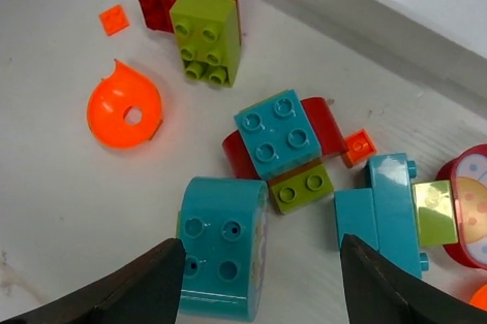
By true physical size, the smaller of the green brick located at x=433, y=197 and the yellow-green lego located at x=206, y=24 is the green brick.
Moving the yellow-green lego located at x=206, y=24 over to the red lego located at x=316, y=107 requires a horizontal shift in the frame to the right.
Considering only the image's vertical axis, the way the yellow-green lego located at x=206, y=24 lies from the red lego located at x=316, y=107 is up.
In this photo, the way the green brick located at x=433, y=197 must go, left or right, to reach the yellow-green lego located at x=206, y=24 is left.
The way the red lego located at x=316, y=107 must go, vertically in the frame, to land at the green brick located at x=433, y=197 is down.
